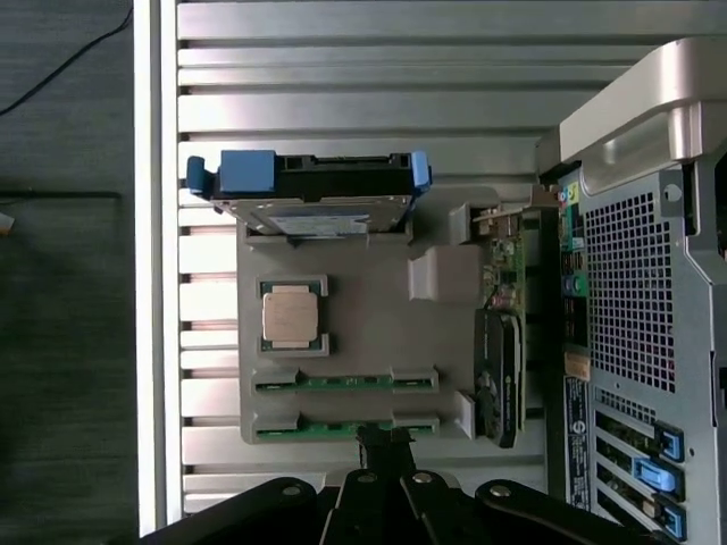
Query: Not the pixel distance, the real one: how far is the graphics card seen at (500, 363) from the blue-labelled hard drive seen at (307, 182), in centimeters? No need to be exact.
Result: 18
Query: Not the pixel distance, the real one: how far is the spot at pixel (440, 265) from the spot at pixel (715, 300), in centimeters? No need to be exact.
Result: 13
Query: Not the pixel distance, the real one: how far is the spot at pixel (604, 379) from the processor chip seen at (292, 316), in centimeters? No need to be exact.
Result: 23
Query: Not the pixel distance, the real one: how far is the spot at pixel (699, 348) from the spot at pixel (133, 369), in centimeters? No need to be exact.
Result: 128
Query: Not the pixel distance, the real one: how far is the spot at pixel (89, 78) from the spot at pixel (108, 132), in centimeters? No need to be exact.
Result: 16
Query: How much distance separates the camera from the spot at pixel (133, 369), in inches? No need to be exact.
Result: 47
